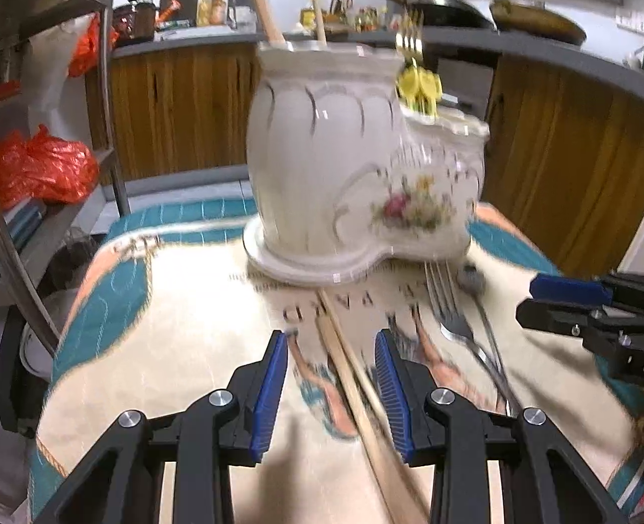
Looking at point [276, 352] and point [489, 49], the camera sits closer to point [276, 352].
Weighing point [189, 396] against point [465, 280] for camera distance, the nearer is point [189, 396].
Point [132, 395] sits 12.8 centimetres from the camera.
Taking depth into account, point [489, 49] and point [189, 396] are 74.7 centimetres apart.
